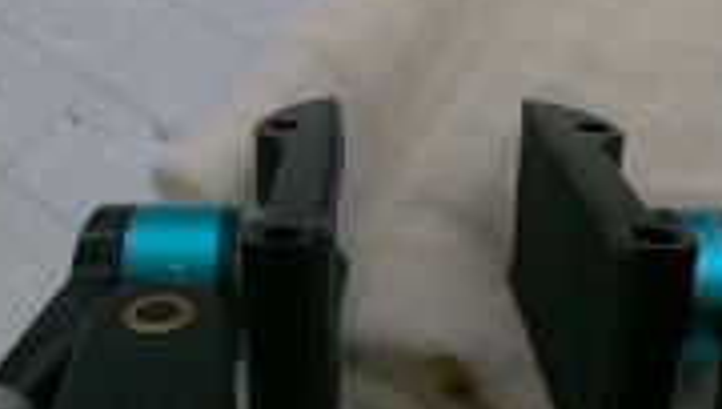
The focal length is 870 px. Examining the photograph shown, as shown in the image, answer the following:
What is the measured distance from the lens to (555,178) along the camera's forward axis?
0.09 m

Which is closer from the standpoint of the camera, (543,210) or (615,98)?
(543,210)

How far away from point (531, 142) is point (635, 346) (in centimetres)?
2.9

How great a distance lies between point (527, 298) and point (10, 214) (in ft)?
0.24

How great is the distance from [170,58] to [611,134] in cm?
7.2

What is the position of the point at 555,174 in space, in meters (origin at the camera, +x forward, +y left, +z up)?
(0.087, -0.019, 0.003)

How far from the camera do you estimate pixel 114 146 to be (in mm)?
126

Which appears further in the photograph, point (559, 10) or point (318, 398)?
point (559, 10)

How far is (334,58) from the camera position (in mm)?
114

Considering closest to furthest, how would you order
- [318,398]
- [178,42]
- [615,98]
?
[318,398], [615,98], [178,42]

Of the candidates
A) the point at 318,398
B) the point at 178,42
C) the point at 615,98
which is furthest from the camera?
the point at 178,42

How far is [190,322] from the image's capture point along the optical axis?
0.07m

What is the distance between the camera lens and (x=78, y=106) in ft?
0.42

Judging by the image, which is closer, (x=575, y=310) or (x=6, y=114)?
(x=575, y=310)

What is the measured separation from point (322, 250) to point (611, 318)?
0.03 m

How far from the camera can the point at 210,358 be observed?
0.07 m

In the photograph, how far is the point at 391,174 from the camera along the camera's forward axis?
0.11m

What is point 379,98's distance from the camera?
113 mm

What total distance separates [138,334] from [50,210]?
0.06m

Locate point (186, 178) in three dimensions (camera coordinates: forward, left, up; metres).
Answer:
(0.104, 0.021, 0.003)

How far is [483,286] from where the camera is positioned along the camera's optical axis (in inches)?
3.79

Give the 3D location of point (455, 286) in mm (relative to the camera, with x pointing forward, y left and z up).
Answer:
(96, -10, -9)

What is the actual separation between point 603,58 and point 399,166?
0.04 m
